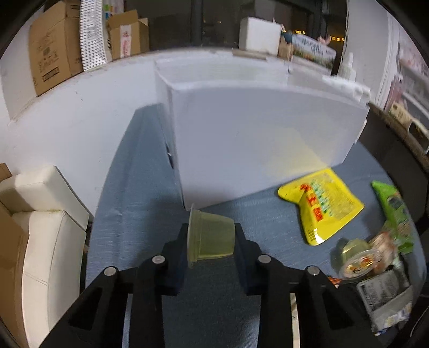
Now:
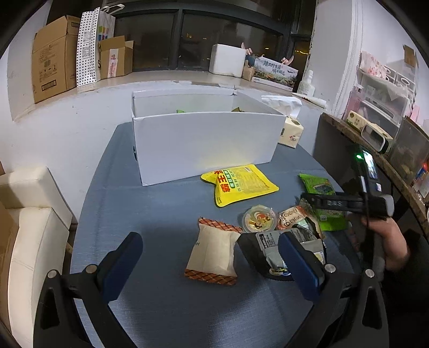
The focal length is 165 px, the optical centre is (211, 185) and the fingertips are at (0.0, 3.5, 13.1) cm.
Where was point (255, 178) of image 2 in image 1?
[340, 191]
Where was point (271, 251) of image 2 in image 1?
[379, 315]
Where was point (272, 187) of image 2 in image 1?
[357, 204]
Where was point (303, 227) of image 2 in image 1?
[398, 268]
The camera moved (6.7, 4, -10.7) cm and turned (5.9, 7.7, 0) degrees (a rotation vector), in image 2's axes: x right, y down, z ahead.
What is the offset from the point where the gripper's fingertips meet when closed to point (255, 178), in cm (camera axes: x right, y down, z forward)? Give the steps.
Match in image 1: (340, 191)
Lens distortion: too large to triangulate
Estimated depth: about 30.2 cm
Right of the camera: about 8.3 cm
Down from the camera: about -1.3 cm
From the fingertips = (right, down, depth) - fingertips = (8.3, -1.3, 30.2) - (0.0, 3.5, 13.1) = (8.3, -4.8, 17.1) cm
Between the fingers? no
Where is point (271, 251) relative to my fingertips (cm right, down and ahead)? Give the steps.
Match in image 1: (379, 315)
Lens distortion: too large to triangulate
Estimated depth: about 16.0 cm
Right of the camera: about 6.4 cm
Down from the camera: about 7.1 cm
From the fingertips = (right, down, depth) - fingertips = (6.4, 7.1, 16.0) - (0.0, 3.5, 13.1) = (6.4, 3.6, 2.9) cm
Between the fingers? no
